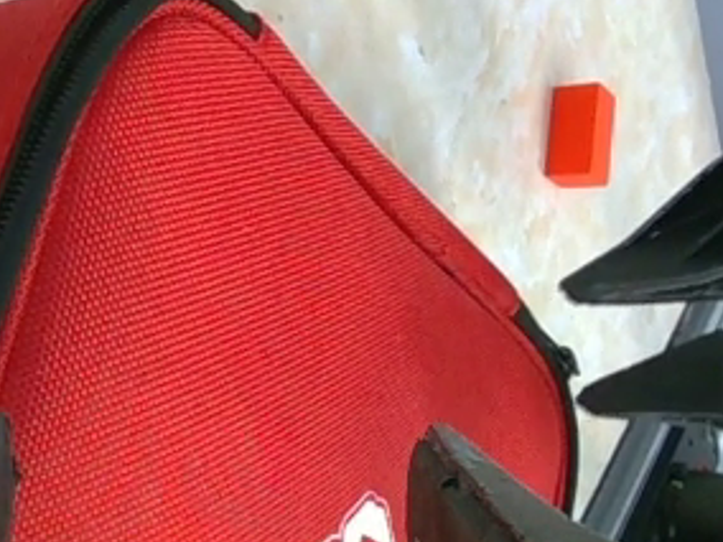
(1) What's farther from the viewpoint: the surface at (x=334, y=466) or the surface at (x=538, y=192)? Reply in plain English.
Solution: The surface at (x=538, y=192).
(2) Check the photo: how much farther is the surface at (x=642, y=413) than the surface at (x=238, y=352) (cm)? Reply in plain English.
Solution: Close to 16.9 centimetres.
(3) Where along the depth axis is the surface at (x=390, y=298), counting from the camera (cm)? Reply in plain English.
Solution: The depth is 28.4 centimetres.
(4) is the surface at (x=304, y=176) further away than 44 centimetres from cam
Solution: Nope
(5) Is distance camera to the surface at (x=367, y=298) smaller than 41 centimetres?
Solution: Yep
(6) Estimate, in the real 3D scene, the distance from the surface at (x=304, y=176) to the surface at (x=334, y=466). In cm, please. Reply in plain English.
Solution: Looks like 6.8 centimetres.
